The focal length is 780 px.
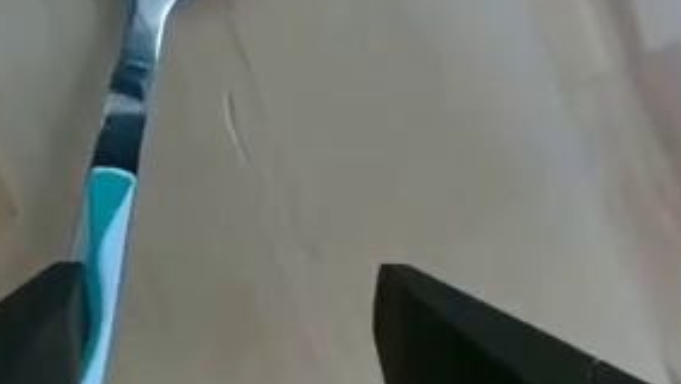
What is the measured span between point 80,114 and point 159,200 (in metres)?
0.016

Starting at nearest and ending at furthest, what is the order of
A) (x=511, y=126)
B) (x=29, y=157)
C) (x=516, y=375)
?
(x=516, y=375), (x=29, y=157), (x=511, y=126)

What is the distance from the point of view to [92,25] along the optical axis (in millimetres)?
102

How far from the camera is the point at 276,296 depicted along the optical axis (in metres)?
0.114

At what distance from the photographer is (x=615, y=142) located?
128mm

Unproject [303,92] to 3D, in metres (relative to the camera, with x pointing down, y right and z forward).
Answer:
(-0.014, -0.006, 0.112)

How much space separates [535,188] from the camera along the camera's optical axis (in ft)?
0.408

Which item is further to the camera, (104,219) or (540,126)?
(540,126)

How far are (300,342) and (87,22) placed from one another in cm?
5.5

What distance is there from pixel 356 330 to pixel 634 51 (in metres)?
0.059

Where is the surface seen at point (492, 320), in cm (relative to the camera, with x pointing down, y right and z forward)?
(1.4, 1.6, 9.3)

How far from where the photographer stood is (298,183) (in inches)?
4.45

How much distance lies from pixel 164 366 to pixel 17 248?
0.027 metres

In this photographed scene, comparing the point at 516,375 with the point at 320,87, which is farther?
the point at 320,87

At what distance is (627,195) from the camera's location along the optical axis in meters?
0.129

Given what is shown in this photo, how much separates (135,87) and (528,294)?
0.066 m

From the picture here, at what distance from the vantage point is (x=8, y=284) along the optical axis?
101 mm

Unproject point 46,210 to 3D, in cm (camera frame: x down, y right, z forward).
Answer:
(0.3, -4.0, 10.2)

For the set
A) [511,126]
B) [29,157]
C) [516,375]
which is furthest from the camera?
[511,126]

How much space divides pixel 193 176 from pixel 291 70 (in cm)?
2.0

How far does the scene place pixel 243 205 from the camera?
11.1cm

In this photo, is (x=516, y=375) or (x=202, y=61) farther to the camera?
(x=202, y=61)

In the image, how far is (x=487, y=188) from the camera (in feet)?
0.401
